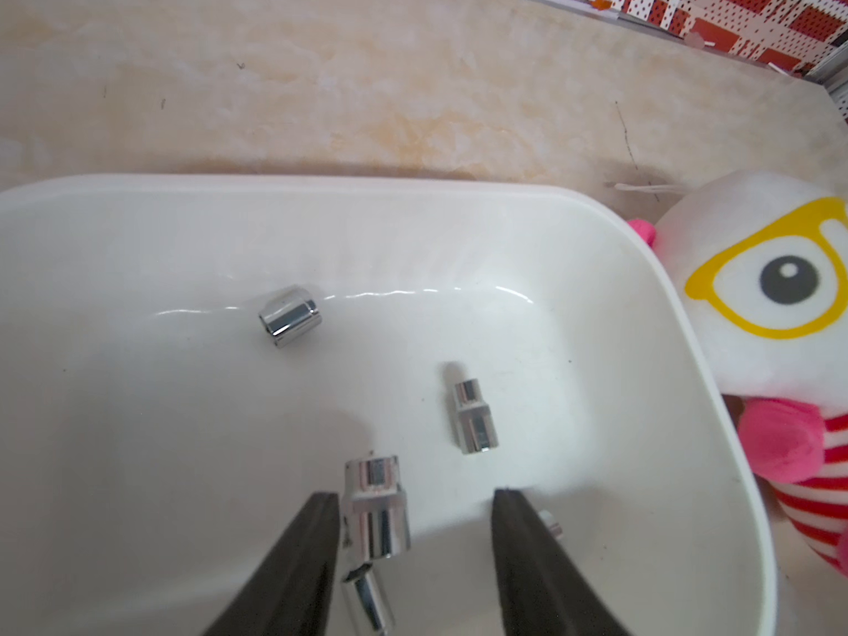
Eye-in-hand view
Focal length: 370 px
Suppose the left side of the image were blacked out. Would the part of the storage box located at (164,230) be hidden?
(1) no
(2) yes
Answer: (2) yes
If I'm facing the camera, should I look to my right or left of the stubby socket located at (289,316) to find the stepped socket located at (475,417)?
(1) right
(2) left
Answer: (2) left
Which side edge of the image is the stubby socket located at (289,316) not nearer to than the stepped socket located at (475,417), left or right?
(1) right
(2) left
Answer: (1) right
